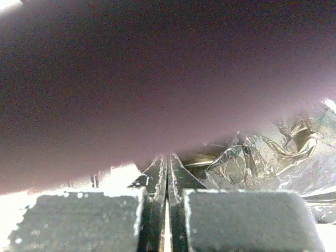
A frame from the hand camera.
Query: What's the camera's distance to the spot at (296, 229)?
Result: About 3.0 centimeters.
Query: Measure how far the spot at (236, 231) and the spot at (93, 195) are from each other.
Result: About 2.3 centimeters.
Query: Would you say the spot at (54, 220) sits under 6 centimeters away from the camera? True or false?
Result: True.
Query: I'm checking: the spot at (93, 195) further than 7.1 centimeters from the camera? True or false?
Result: False.
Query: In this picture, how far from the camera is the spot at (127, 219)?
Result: About 4.0 centimeters.
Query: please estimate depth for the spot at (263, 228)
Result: About 3.1 centimeters.
